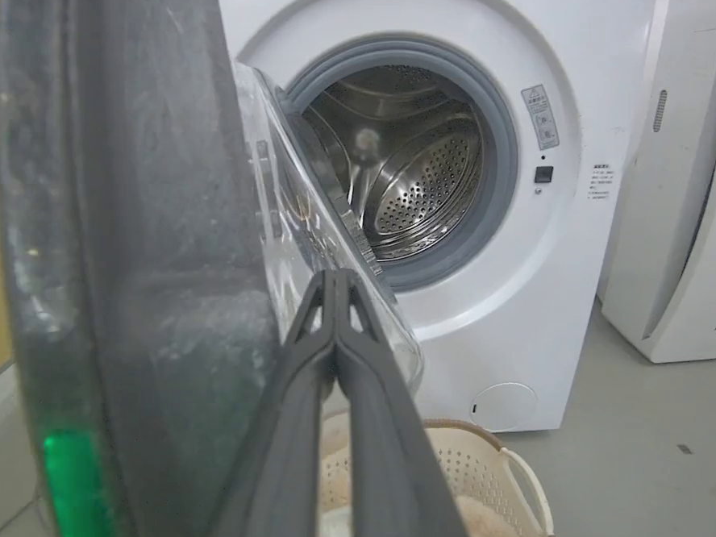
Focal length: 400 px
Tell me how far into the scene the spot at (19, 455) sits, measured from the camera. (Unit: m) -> 0.726 m
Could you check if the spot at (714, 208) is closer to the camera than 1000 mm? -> yes
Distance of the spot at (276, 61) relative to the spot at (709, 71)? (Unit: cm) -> 73.5 cm
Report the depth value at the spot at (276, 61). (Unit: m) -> 0.457 m
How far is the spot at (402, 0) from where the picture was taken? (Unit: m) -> 0.433 m
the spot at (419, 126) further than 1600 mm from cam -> no
